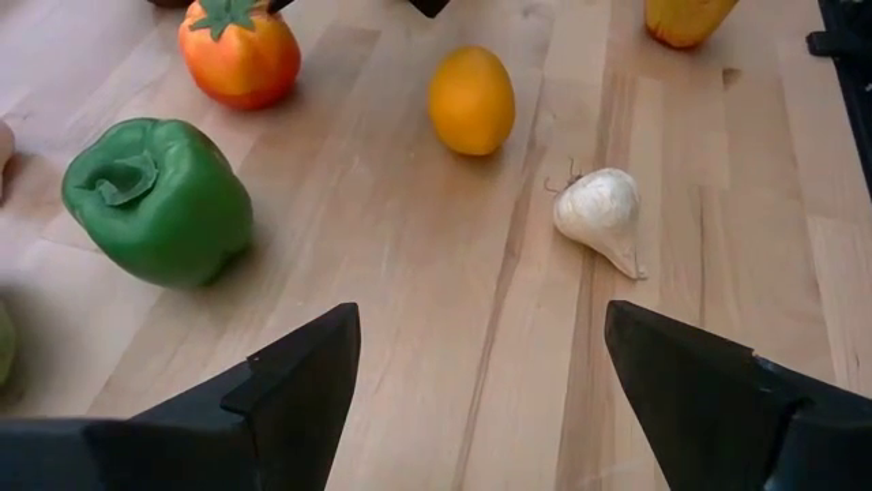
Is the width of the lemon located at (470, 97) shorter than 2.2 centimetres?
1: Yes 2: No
2: No
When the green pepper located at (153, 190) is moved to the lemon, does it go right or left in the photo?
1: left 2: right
2: right
